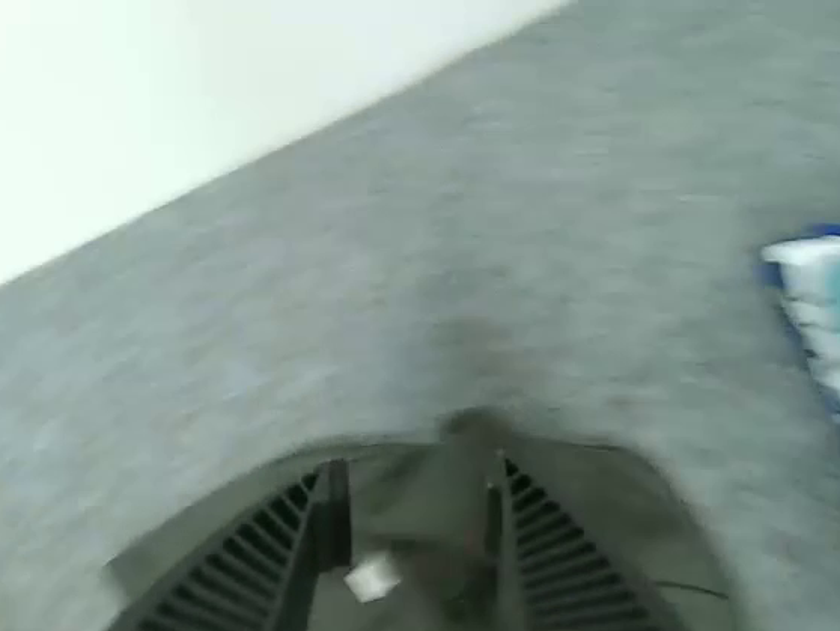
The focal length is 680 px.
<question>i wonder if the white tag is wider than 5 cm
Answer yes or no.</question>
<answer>No</answer>
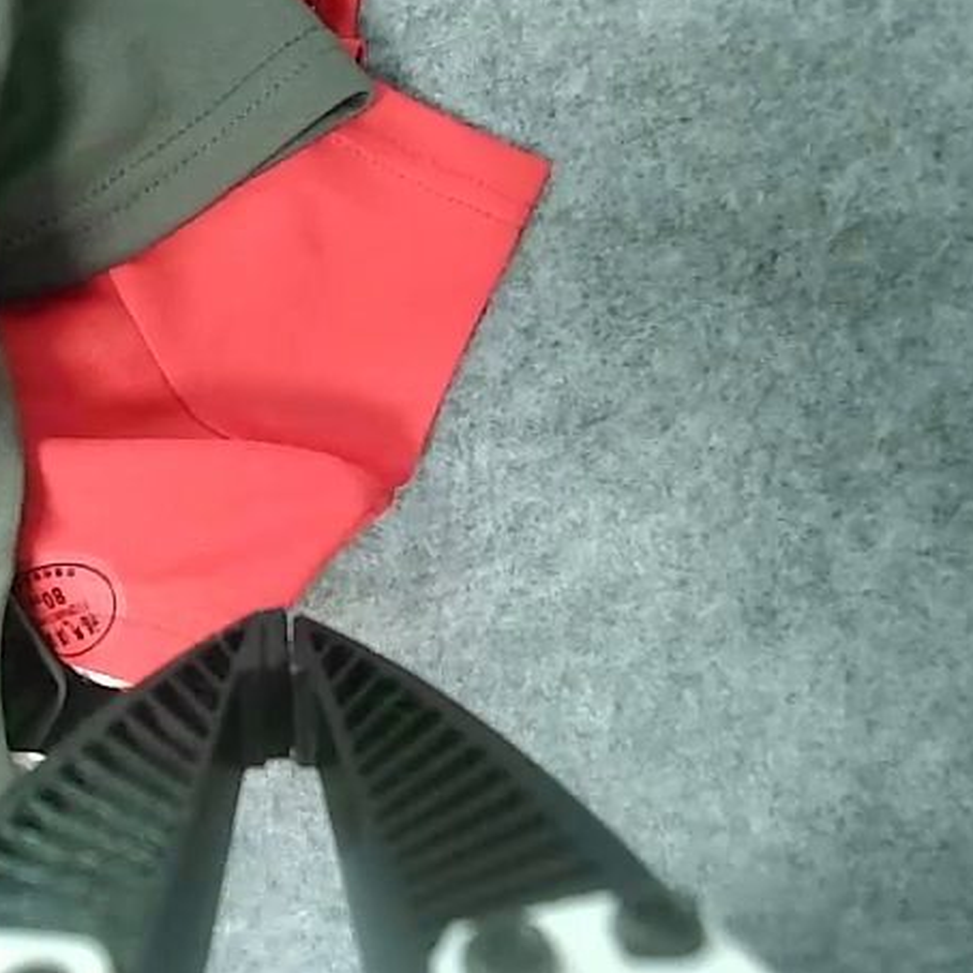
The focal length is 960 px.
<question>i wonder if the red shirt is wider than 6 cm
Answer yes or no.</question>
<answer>Yes</answer>
